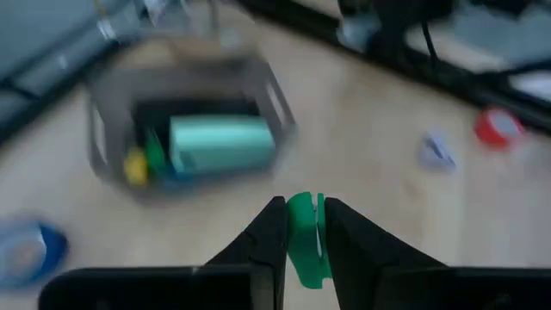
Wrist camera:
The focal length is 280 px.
1. What's the depth to the spot at pixel (x=514, y=266)?
33.2 centimetres
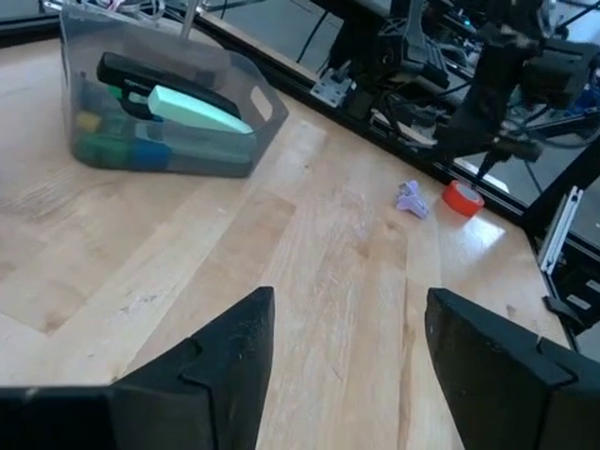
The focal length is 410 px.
2. What's the depth to the spot at pixel (x=125, y=221)?
32.5 centimetres
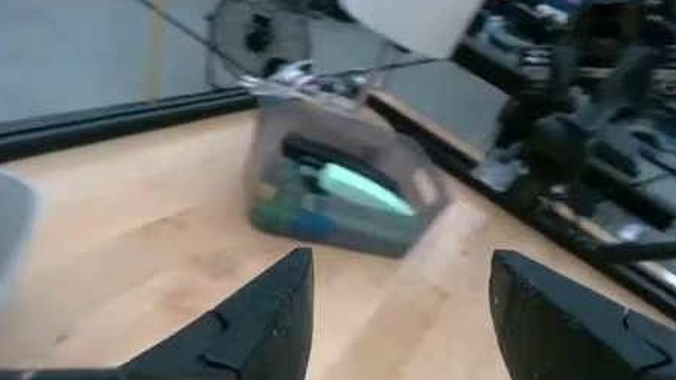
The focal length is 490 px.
3. What's the depth to the spot at pixel (x=328, y=167)?
49.0 centimetres
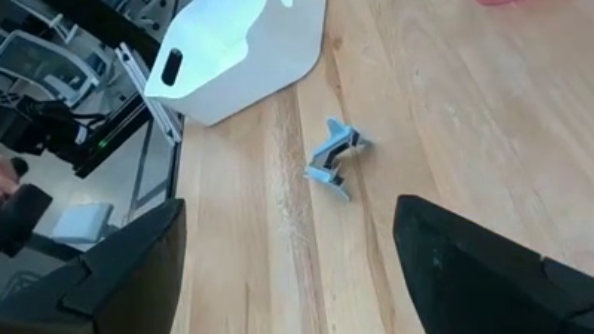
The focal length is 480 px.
4. What's the depth to the spot at pixel (x=556, y=54)?
29.0 centimetres
